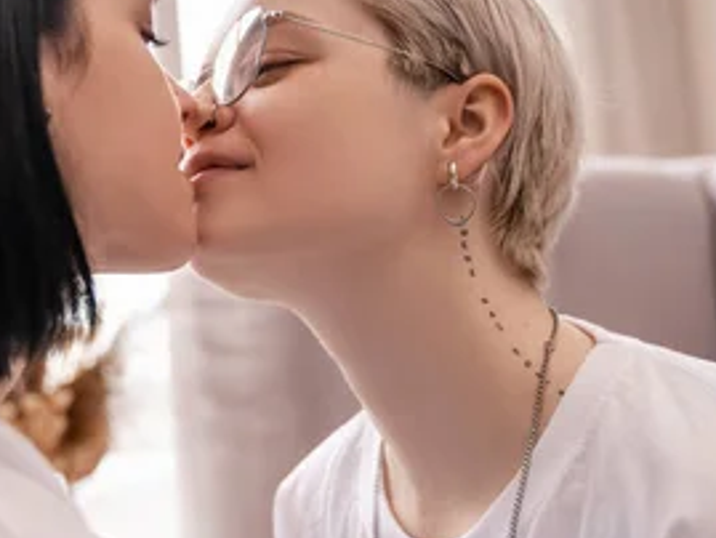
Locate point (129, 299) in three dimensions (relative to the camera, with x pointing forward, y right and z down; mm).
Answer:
(2829, -530, 71)

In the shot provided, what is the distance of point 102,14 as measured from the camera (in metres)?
0.77

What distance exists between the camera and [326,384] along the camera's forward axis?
6.91 ft

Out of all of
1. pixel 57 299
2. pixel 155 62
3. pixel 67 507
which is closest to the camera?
pixel 67 507

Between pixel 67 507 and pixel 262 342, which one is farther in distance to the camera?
pixel 262 342

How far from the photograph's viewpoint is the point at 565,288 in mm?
2484

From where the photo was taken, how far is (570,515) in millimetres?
1035

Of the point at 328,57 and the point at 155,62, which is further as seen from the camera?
the point at 328,57

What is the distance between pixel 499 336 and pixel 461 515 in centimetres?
17

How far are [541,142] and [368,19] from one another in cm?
22

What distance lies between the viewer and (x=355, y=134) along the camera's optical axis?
1.14m

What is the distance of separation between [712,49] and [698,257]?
2.59m

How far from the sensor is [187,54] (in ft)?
13.2

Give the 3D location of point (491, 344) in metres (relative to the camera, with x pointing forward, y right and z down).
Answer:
(1.14, 0.12, 0.07)

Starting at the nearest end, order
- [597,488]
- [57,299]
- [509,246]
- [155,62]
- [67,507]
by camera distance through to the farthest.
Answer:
[67,507], [57,299], [155,62], [597,488], [509,246]

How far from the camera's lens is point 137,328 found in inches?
108

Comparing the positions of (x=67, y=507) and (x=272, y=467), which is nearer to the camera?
(x=67, y=507)

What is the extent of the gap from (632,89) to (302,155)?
13.3ft

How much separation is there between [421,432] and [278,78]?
0.36 m

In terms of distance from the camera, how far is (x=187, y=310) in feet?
7.99

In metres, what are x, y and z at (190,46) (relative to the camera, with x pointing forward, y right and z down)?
(4.04, -0.55, -0.73)

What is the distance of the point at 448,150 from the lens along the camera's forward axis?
118 centimetres

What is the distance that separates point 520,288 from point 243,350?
1035 mm
